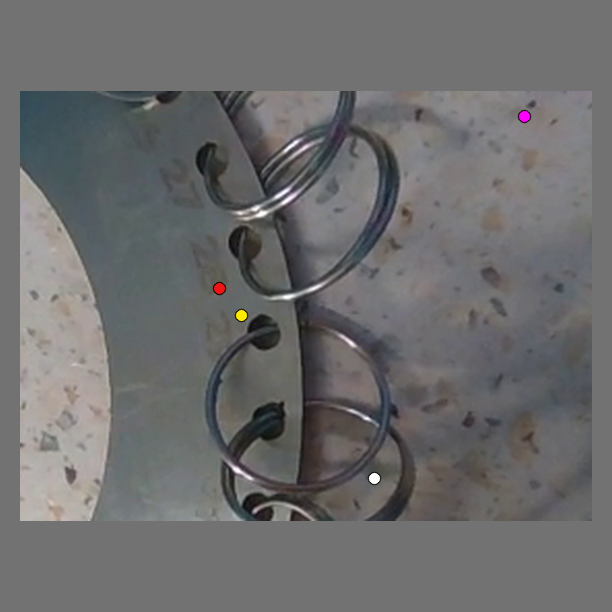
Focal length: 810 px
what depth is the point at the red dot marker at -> 108 mm
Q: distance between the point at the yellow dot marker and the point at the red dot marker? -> 5 mm
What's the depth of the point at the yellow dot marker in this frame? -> 107 mm
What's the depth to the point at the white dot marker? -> 102 mm
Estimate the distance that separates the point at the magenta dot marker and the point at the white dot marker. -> 47 mm
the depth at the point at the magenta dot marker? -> 99 mm
